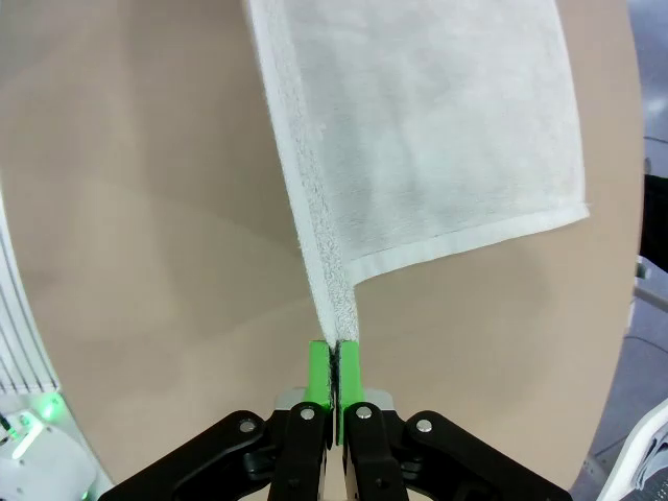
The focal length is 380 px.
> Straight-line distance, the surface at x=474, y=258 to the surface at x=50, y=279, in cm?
My estimate is 33.9 cm.
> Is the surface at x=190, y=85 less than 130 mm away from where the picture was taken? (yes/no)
no
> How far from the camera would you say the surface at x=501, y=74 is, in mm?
I'd estimate 249 mm.
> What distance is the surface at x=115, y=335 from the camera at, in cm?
25.8 cm.
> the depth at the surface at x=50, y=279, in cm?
That's 23.7 cm.
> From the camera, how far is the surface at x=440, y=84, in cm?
It's 24.5 cm away.
